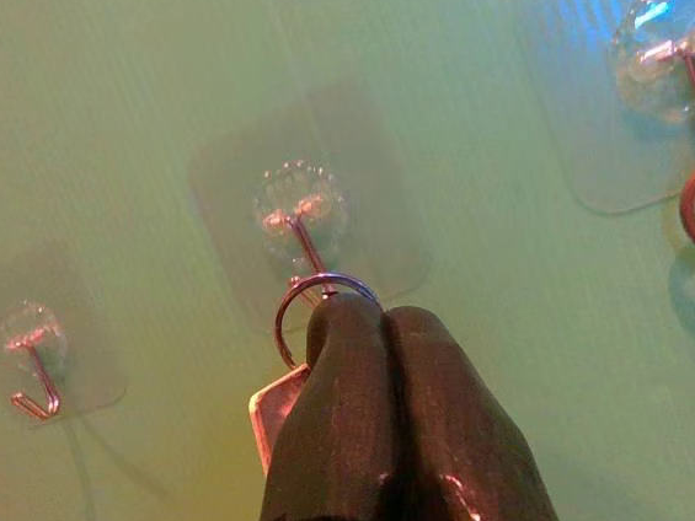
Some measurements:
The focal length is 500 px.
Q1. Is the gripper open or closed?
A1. The gripper is closed, with its two dark fingers together.

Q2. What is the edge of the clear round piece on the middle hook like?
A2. Bumpy, like a row of beads

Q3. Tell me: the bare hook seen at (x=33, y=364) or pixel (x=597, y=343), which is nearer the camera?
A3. pixel (x=597, y=343)

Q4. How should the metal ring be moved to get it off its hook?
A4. Lift it clear of the hook's tip

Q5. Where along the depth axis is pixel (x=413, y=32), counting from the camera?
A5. 0.128 metres

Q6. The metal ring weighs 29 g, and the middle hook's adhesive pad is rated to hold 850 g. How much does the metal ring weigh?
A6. 29 g

